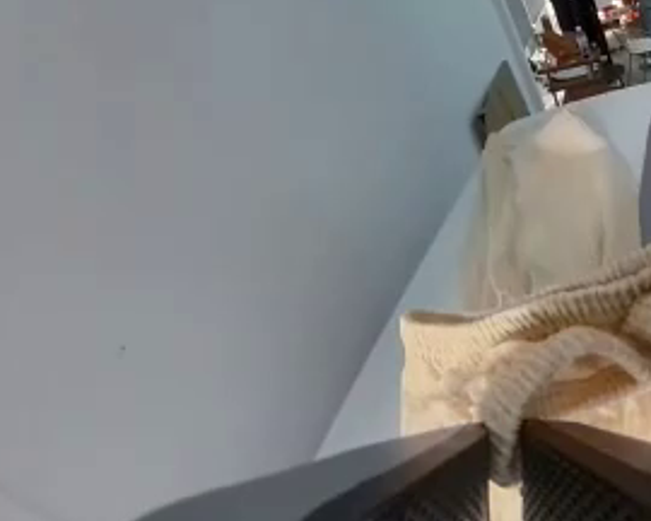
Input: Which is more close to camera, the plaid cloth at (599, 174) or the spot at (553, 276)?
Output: not in this picture
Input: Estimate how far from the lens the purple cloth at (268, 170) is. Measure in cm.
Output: no purple cloth in this image
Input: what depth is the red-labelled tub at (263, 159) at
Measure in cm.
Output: no red-labelled tub in view
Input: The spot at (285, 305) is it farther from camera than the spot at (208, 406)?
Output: yes
